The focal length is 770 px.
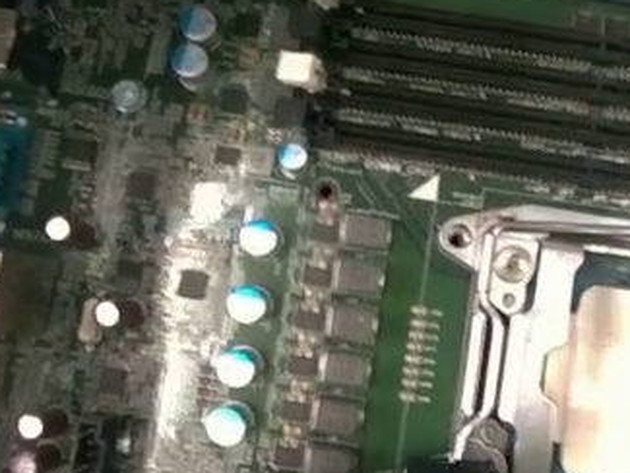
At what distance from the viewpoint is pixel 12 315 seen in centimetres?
17.0

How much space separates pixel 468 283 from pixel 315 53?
64 mm

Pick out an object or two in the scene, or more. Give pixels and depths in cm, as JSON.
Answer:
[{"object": "motherboard socket", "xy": [501, 287], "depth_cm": 17.3}]

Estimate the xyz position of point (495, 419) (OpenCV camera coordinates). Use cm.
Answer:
(4.1, 4.1, 17.1)

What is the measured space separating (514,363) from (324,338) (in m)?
0.044

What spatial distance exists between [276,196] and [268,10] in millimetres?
46

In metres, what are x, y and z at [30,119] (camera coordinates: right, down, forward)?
(-0.068, -0.028, 0.191)

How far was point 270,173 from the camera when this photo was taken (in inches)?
7.26

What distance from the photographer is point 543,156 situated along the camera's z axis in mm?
177

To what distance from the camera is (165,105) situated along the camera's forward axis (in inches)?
7.42

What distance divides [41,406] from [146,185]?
0.055 m

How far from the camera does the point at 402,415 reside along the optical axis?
17.7 cm

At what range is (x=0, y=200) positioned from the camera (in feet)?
0.611

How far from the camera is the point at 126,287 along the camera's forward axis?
18.5 cm

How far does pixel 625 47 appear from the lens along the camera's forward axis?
176 millimetres
